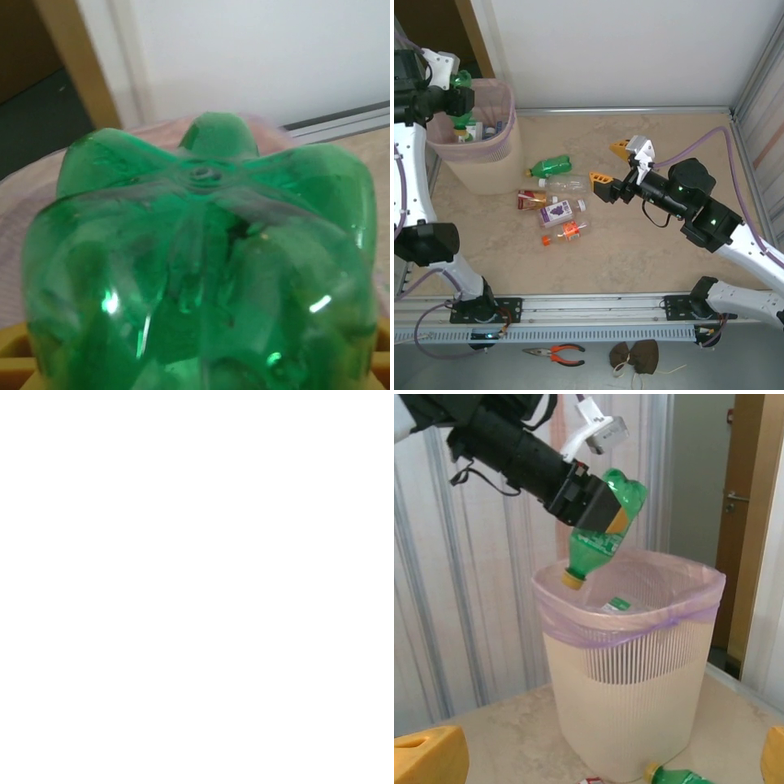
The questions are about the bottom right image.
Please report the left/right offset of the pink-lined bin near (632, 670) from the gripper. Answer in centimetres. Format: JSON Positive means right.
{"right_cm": 2.2}

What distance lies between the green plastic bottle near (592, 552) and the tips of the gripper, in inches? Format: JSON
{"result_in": 14.7}

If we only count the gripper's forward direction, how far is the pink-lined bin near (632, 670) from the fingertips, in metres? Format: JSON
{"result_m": 0.311}

